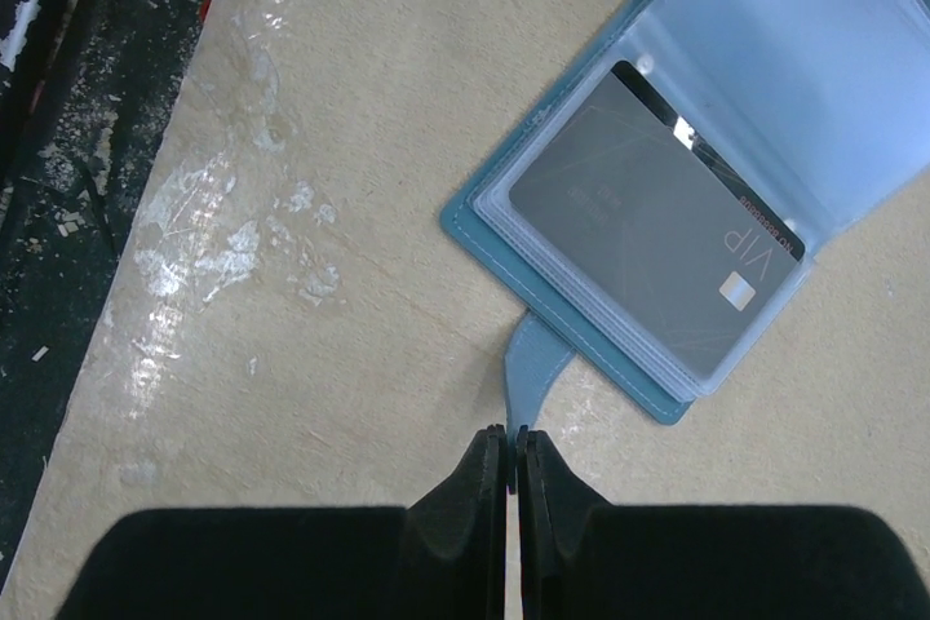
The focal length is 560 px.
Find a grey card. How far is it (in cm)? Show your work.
Position in the image: (619, 196)
Opposite edges: (561, 130), (758, 310)
Apparent span = √((758 − 561)² + (310 − 130)²) = 267 px
Real span ≈ 8.4 cm
Depth = focal length × real span / apparent span = 560 × 8.4 / 267 = 17.6 cm
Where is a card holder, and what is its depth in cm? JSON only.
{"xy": [742, 116], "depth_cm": 16.1}
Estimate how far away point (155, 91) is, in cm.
16.5
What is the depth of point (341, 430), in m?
0.17
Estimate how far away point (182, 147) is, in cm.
15.5
